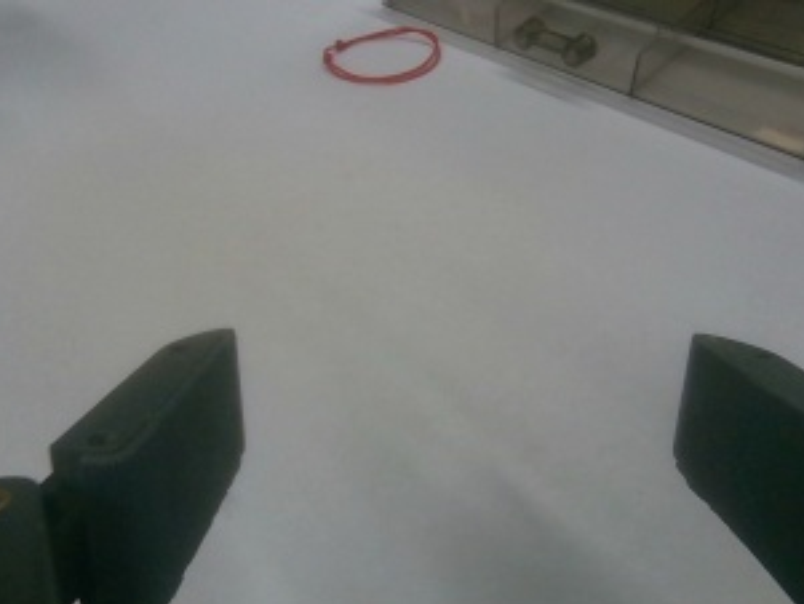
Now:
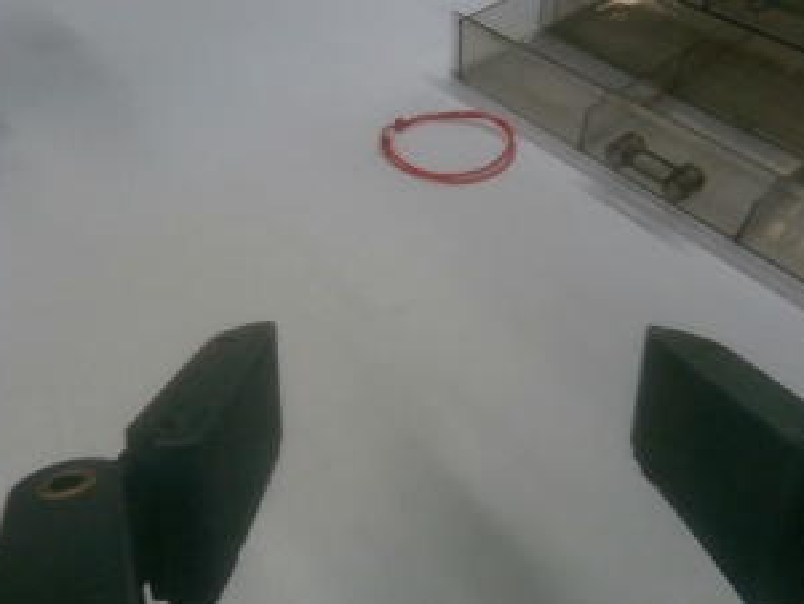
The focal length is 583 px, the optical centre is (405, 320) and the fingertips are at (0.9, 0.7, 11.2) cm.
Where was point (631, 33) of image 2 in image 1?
out of view
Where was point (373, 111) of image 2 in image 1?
[316, 39]
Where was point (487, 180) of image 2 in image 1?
[420, 77]
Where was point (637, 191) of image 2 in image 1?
[546, 70]
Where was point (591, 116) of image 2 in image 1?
[500, 11]
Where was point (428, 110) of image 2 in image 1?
[364, 32]
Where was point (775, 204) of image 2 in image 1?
[655, 53]
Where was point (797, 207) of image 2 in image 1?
[671, 51]
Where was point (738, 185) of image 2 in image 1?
[623, 43]
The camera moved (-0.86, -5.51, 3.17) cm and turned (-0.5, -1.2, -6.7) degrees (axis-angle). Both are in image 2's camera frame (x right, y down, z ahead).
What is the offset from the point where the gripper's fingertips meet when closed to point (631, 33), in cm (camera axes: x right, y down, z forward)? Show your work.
Same point in image 1: out of view, so can't triangulate
Depth ~ 27.3 cm
Right of the camera ~ 10.7 cm
Down from the camera ~ -13.6 cm
Offset = (right, down, depth) - fingertips = (10.7, -13.6, 27.3) - (0.9, 0.7, 11.2) = (9.8, -14.3, 16.1) cm
Between the fingers? no
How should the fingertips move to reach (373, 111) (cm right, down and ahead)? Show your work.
Same point in image 1: (316, 39)
Lens distortion: small
Without the rotation = (316, 39) rotated by (0.5, 1.2, 6.7) degrees = (362, 26)
Parallax in y = 26 - 111 = -85 px
Pixels from centre = 26 - 320 = -294 px
Depth = (focal length * move down - pixels from centre * move ahead) / parallax = (583 * (-5.51) - (-294) * 3.17) / (-85) = (-3212.33 - (-931.98)) / (-85) = -2280.35 / (-85) = 26.8 cm
Right of the camera = (x - centre x) * depth / focal length = (373 - 405) * 26.8 / 583 = -1.5 cm
Down from the camera = (y - centre y) * depth / focal length = (111 - 320) * 26.8 / 583 = -9.6 cm
Offset = (right, down, depth) - fingertips = (-1.5, -9.6, 26.8) - (0.9, 0.7, 11.2) = (-2.4, -10.3, 15.6) cm
Between the fingers? no
